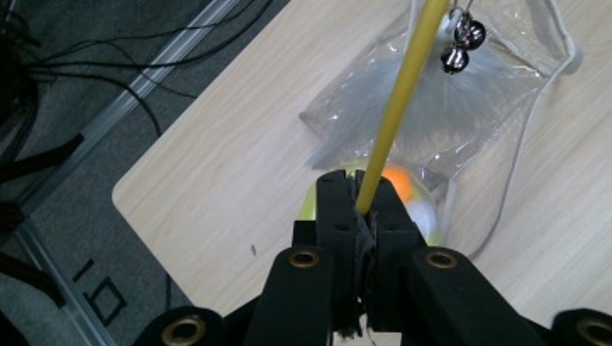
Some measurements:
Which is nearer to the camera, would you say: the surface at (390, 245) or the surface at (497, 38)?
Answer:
surface at (390, 245)
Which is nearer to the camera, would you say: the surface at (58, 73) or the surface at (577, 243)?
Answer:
surface at (577, 243)
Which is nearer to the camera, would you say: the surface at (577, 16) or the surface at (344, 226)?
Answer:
surface at (344, 226)
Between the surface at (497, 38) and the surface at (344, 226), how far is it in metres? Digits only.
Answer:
0.477
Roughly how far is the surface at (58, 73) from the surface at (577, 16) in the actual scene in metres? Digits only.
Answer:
1.587
